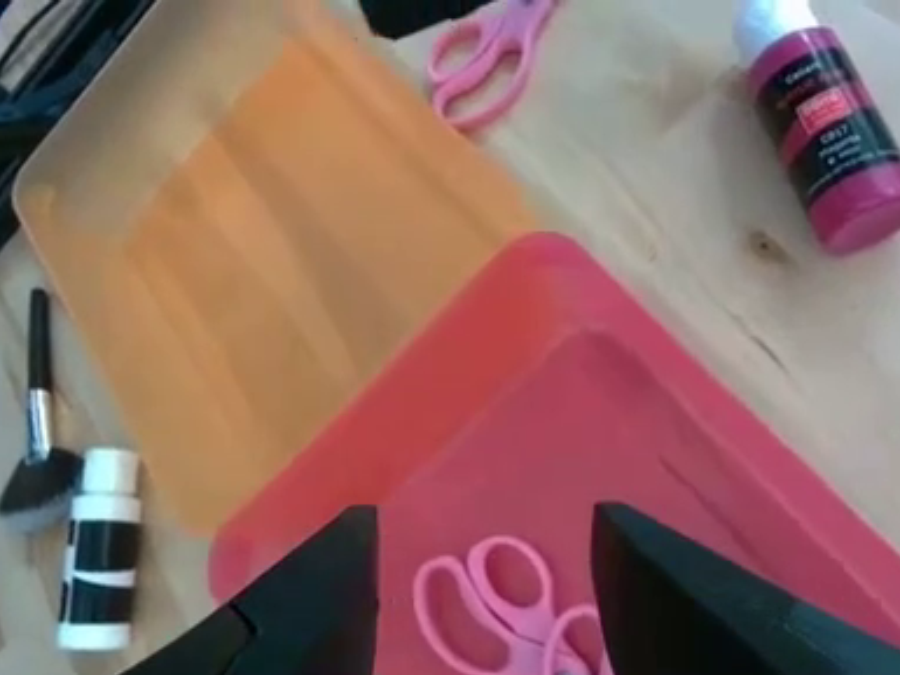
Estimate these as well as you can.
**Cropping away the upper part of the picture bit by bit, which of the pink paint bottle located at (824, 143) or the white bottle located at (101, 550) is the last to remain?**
the white bottle

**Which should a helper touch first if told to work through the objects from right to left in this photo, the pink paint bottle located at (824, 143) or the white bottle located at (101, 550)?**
the pink paint bottle

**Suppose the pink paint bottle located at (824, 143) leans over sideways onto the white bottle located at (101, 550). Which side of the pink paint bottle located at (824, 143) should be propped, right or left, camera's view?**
left

